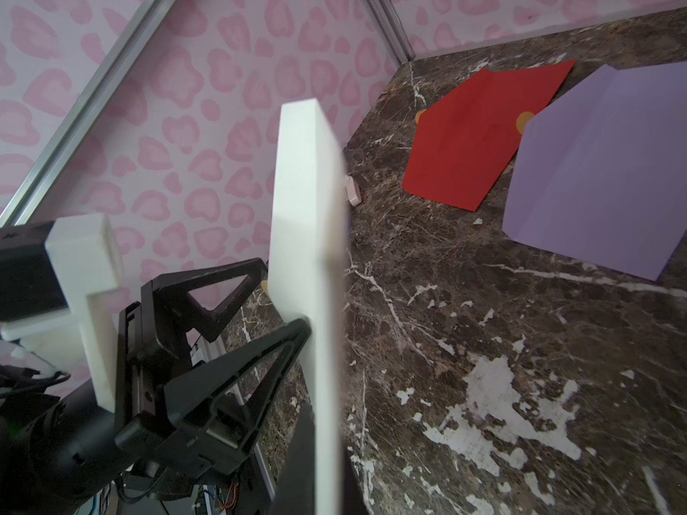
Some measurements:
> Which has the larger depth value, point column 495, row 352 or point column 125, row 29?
Point column 125, row 29.
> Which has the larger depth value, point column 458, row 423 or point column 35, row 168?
Point column 35, row 168.
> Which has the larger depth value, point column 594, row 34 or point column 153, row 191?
Point column 153, row 191.
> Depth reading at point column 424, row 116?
18.7 inches.
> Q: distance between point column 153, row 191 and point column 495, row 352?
23.4 inches.
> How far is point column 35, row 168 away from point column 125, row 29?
9.3 inches.
